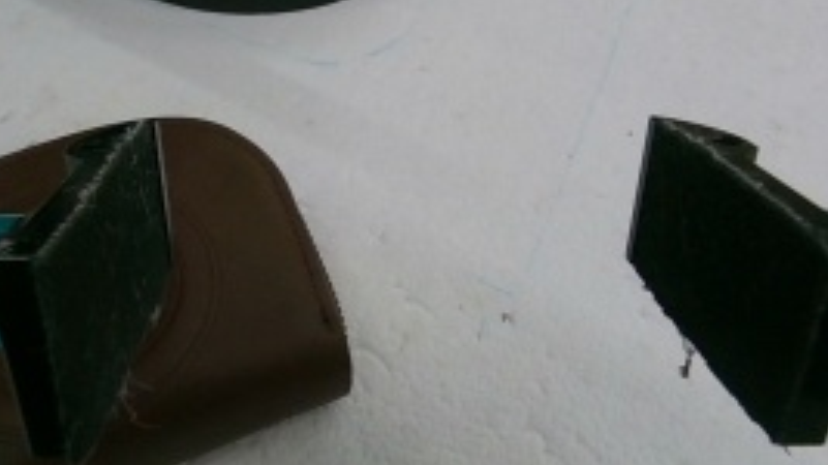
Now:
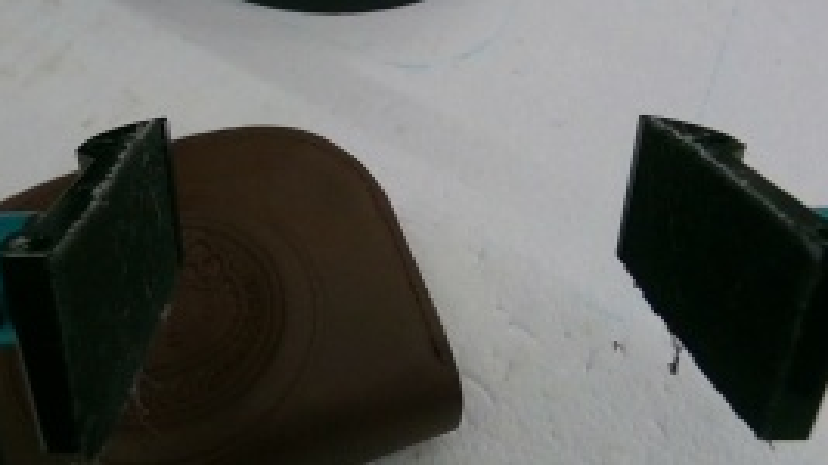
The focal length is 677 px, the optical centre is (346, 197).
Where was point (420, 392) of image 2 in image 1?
[310, 358]
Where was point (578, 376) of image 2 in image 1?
[468, 345]
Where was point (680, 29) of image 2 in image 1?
[577, 28]
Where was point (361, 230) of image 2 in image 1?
[260, 212]
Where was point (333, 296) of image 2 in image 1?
[230, 272]
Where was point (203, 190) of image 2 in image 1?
hidden
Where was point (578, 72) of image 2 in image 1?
[480, 68]
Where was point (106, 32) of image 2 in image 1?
[26, 31]
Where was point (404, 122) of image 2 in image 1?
[315, 115]
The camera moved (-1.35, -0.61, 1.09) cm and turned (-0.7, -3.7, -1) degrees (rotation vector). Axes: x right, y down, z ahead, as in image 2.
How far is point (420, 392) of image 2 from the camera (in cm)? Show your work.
In image 1: (310, 358)
Lens distortion: small
Corrected for the turn = (310, 358) rotated by (0.7, 3.7, 1) degrees = (351, 349)
Parallax in x = 351 - 420 = -69 px
Pixels from centre = 351 - 346 = 5 px
Depth = (focal length * move right - pixels from centre * move ahead) / parallax = (677 * (-1.35) - 5 * 1.09) / (-69) = (-913.95 - 5.45) / (-69) = -919.4 / (-69) = 13.3 cm
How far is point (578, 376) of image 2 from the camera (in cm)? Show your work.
In image 1: (468, 345)
Lens distortion: small
Corrected for the turn = (468, 345) rotated by (0.7, 3.7, 1) degrees = (511, 341)
Parallax in x = 511 - 578 = -67 px
Pixels from centre = 511 - 346 = 165 px
Depth = (focal length * move right - pixels from centre * move ahead) / parallax = (677 * (-1.35) - 165 * 1.09) / (-67) = (-913.95 - 179.85) / (-67) = -1093.8 / (-67) = 16.3 cm
